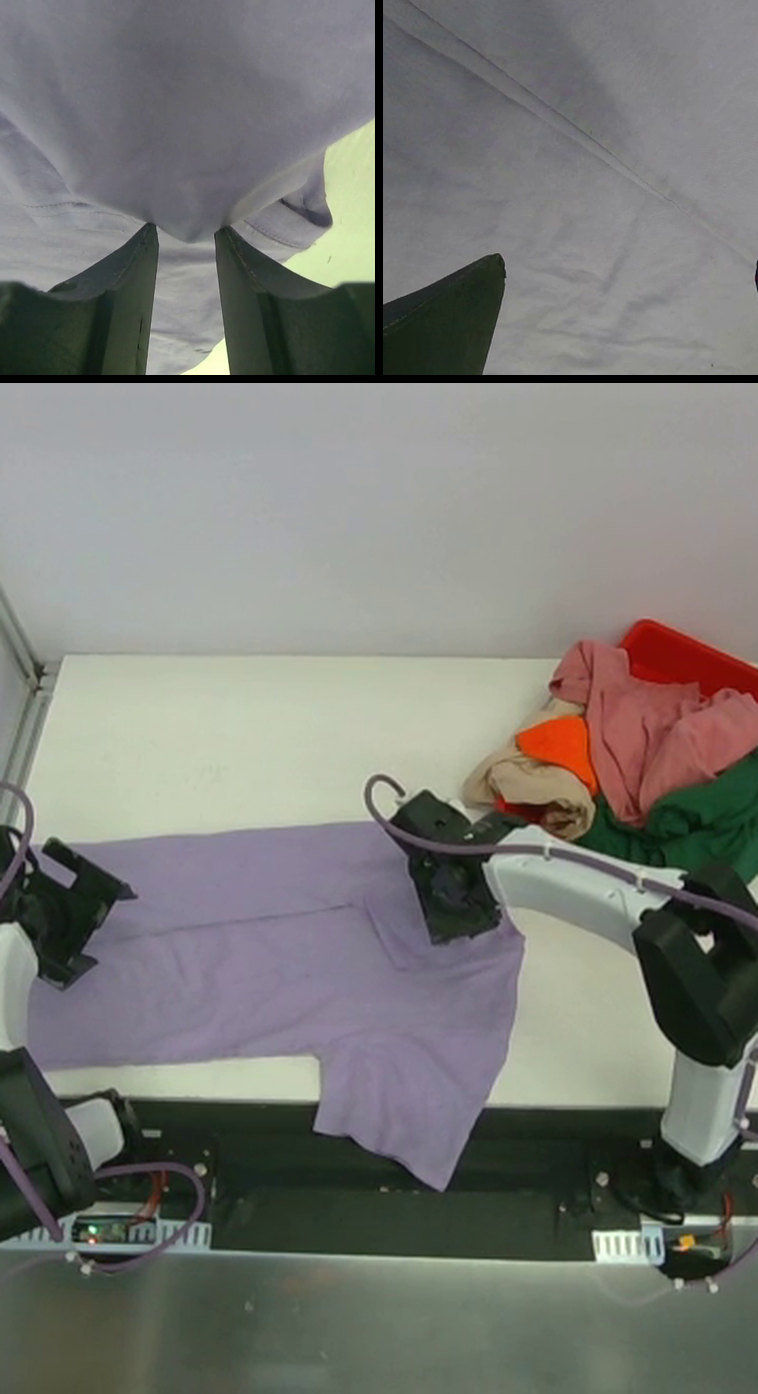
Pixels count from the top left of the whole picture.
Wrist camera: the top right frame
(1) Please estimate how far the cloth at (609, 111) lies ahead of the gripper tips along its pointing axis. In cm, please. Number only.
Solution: 7.8
